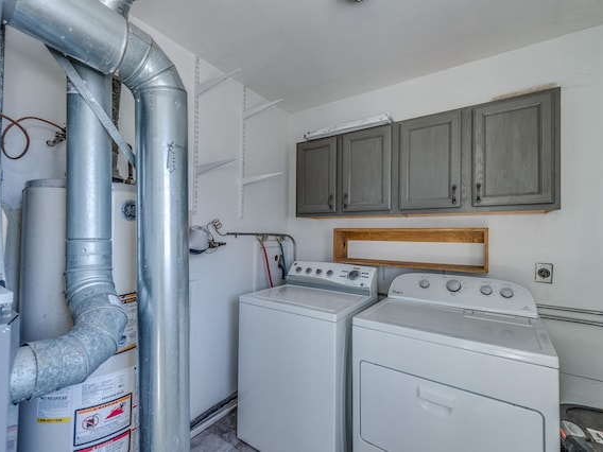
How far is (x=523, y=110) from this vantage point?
1.63 meters

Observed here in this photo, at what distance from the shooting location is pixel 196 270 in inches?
74.4

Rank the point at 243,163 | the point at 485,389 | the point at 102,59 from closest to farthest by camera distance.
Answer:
the point at 102,59 → the point at 485,389 → the point at 243,163

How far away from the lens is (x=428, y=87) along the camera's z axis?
2145 mm

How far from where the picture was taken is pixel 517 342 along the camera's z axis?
1234 mm

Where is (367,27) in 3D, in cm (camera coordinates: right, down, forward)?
(37, -113, 163)

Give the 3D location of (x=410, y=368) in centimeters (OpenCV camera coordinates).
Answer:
(50, 66, 134)

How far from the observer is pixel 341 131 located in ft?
7.22

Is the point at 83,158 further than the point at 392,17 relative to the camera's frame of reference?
No

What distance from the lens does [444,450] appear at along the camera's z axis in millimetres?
1260

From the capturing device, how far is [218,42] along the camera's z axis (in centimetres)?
177

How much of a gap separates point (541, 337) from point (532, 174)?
0.86m

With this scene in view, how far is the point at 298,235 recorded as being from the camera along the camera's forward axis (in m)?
2.74

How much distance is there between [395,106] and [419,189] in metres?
0.79

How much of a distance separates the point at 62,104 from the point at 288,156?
1824 millimetres

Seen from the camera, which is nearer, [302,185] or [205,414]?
[205,414]

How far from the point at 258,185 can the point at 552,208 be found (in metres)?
1.94

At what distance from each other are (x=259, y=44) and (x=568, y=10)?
1.65m

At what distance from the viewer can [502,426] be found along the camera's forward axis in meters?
1.16

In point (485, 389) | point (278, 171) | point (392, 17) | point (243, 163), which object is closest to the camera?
point (485, 389)

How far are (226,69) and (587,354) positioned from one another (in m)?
2.87

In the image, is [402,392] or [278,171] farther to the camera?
[278,171]

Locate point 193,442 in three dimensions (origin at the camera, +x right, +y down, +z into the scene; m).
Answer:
(-0.68, 1.37, 1.79)
